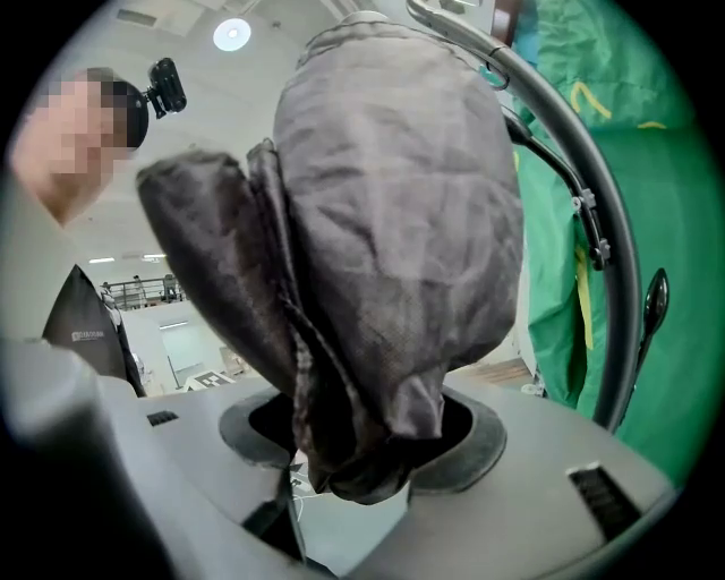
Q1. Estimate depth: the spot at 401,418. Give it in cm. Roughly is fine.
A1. 6 centimetres

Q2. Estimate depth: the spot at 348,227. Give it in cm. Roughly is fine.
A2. 5 centimetres

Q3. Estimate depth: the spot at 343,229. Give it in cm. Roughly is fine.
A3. 5 centimetres

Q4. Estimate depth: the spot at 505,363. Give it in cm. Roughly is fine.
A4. 175 centimetres

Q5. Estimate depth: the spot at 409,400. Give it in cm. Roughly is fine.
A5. 6 centimetres

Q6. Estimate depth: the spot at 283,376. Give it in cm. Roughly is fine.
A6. 6 centimetres

